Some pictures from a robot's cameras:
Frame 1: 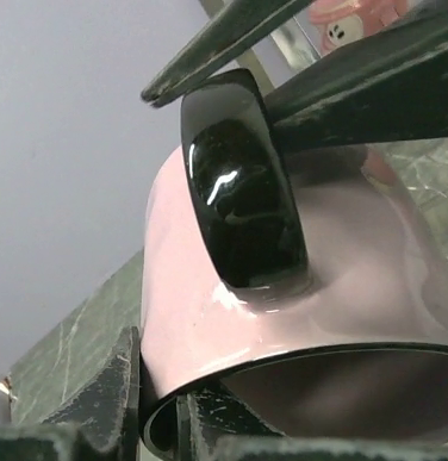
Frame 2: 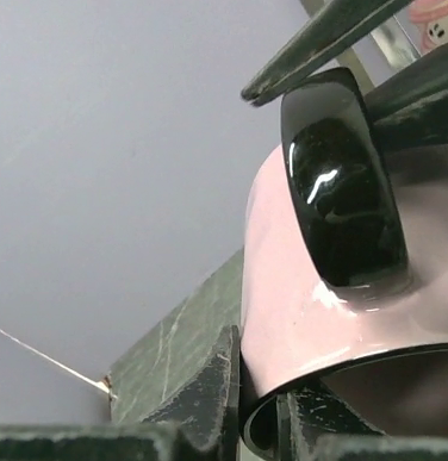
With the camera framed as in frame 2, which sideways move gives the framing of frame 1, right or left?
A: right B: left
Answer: A: right
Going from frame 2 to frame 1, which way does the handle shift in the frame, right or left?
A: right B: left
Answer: B: left
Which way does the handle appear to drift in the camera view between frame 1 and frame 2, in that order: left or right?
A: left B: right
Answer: B: right
